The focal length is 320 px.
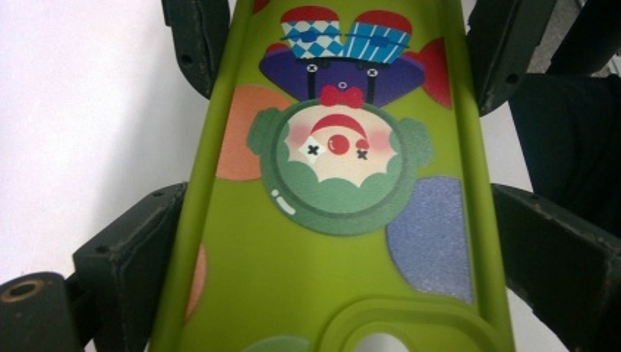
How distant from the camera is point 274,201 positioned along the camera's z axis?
78 mm

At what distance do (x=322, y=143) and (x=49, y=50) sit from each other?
223 mm

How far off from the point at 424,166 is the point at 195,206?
0.185 ft

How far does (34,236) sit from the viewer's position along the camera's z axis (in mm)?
158

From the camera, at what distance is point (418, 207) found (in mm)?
78

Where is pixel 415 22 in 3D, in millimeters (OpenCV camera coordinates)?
(34, -49, 102)

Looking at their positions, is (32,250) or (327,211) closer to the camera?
(327,211)

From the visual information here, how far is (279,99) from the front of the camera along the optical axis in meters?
0.09

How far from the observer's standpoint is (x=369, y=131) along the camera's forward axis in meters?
0.09

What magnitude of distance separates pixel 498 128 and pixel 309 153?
0.508 ft

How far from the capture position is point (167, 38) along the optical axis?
8.25 inches

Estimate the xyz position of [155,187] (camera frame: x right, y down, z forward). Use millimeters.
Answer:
(-82, 6, 169)

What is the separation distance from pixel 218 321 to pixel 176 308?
10mm

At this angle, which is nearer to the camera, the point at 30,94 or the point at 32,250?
the point at 32,250

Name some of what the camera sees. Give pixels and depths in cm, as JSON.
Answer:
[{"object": "case", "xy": [322, 292], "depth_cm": 7.1}]

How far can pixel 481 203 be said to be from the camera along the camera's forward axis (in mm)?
75

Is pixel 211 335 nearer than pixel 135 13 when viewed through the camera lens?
Yes

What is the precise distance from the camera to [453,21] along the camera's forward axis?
9.8 cm
